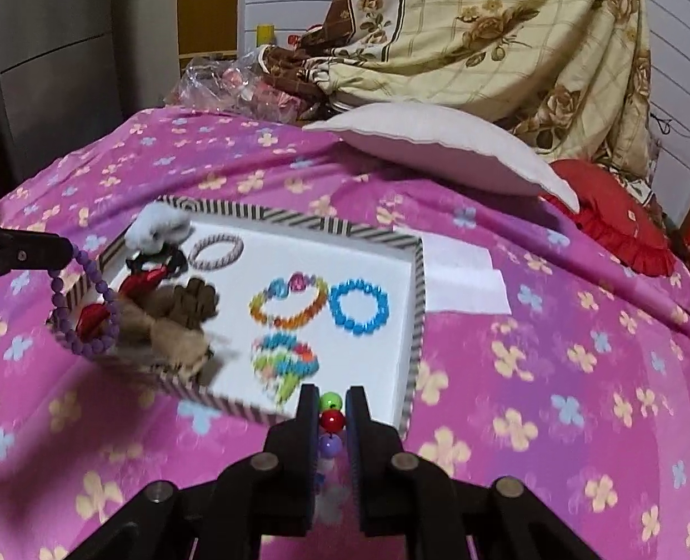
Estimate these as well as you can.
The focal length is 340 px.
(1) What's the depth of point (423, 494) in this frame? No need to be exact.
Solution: Somewhere near 6 centimeters.
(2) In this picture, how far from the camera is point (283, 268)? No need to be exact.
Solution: The depth is 36 centimeters.
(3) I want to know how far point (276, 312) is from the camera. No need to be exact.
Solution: About 31 centimeters.
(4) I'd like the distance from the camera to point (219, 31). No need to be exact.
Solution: It's about 103 centimeters away.
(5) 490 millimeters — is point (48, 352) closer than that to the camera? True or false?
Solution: true
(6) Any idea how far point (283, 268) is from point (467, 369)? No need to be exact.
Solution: Somewhere around 21 centimeters.
